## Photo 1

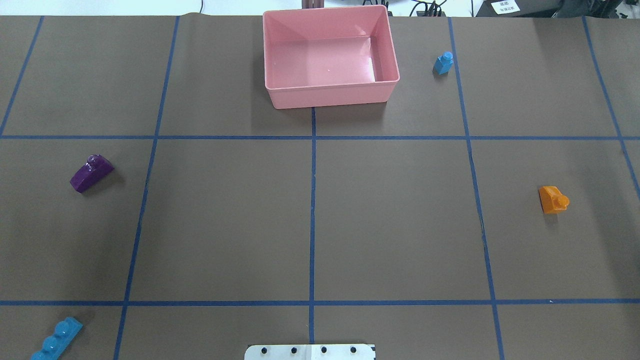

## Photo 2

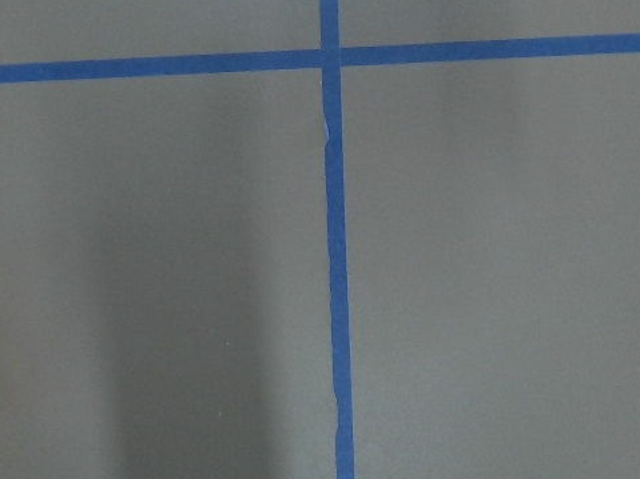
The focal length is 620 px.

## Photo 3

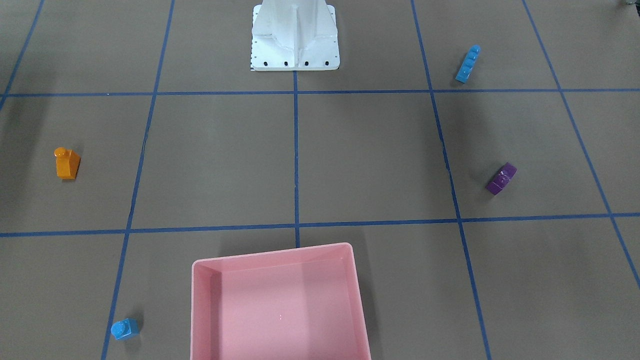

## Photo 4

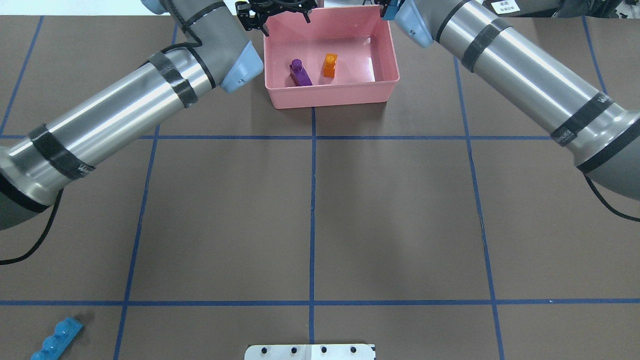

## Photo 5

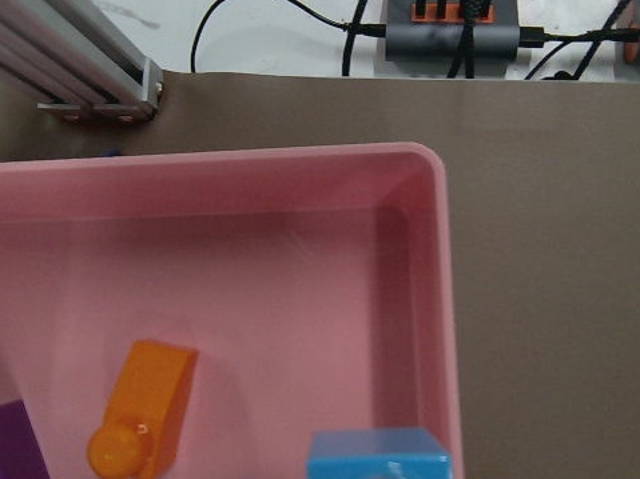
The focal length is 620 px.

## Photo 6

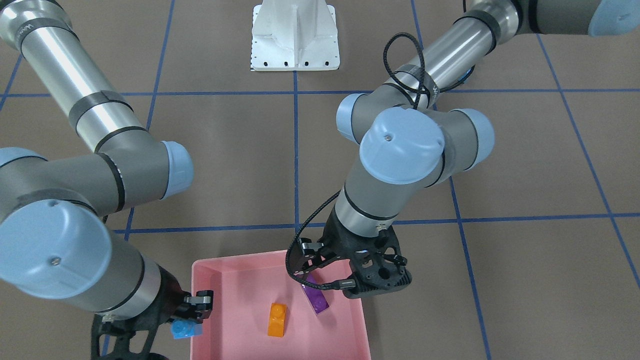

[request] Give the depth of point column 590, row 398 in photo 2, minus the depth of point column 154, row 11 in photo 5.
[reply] -16.3 centimetres.
